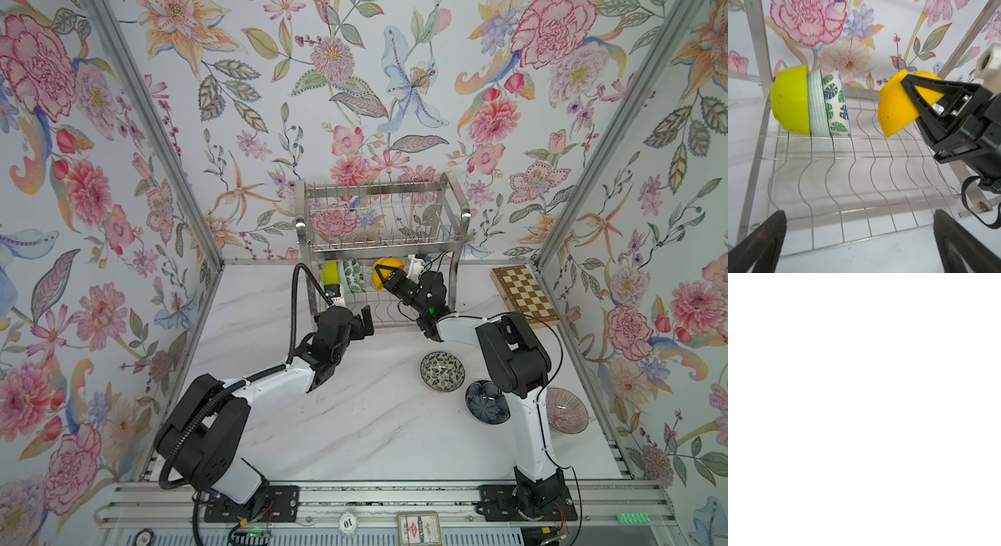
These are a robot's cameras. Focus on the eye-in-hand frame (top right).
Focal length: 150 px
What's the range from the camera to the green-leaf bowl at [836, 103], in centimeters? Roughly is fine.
23 centimeters
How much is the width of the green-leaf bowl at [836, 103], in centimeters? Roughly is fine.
3 centimeters
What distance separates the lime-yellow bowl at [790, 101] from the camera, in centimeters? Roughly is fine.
21 centimeters
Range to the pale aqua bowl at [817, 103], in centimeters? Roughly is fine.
22 centimeters
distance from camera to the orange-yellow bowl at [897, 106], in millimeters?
197 millimeters
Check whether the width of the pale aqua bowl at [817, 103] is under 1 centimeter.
no
